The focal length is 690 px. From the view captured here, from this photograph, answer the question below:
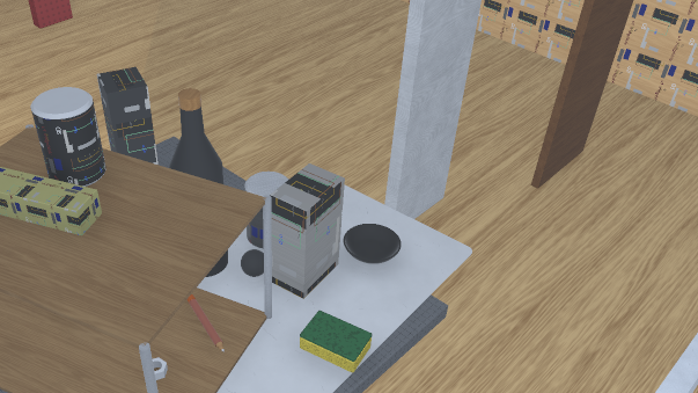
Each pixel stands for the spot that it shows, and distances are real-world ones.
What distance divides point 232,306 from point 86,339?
0.212 m

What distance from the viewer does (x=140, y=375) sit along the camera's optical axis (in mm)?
903

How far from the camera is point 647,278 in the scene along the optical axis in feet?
7.923

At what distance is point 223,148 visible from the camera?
9.456 ft

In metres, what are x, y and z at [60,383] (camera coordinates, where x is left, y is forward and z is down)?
(0.382, 0.882, 0.247)

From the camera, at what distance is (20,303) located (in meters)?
0.988

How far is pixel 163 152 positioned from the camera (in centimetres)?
133.5

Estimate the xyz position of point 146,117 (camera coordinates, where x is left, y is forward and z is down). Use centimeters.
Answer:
(34.5, 116.6, -13.5)

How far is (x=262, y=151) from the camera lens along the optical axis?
2885 millimetres

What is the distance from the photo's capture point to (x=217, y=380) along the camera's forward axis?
2.970ft

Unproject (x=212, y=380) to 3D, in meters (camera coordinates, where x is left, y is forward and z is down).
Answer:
(0.182, 0.905, 0.245)

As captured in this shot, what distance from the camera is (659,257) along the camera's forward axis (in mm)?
2505

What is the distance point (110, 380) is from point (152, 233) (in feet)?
0.760

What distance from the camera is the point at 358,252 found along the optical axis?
1.134 m
